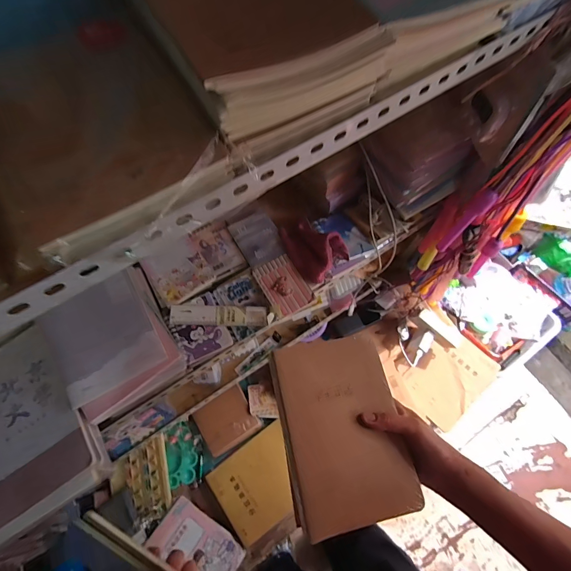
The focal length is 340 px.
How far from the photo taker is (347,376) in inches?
17.61

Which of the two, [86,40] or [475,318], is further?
[475,318]

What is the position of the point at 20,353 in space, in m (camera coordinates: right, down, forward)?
(-0.407, 0.104, 0.529)

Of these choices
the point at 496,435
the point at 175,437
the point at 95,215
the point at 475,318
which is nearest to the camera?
the point at 95,215

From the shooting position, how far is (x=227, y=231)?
0.664 m

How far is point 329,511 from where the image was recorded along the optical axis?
0.373m

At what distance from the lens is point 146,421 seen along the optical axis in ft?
2.415

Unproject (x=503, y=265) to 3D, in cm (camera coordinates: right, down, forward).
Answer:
(77.6, -7.0, 122.4)

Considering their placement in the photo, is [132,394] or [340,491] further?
[132,394]

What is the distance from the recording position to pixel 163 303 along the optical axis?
1.940 feet

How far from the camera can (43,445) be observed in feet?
1.548

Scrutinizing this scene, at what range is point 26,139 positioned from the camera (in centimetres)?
25.8

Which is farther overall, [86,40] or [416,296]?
[416,296]

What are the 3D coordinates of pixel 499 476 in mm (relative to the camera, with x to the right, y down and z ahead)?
(758, 676, 1221)

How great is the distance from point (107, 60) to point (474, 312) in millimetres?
1205

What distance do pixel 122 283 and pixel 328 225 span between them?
1.261 ft

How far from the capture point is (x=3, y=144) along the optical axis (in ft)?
0.872

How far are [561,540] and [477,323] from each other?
2.890 ft

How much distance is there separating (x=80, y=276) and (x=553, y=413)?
5.446 ft

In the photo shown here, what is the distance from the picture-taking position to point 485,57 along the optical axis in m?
0.341

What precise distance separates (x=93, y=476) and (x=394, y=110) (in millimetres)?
562

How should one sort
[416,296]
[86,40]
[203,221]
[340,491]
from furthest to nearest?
[416,296] > [340,491] > [86,40] > [203,221]

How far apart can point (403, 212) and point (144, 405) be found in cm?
56.4
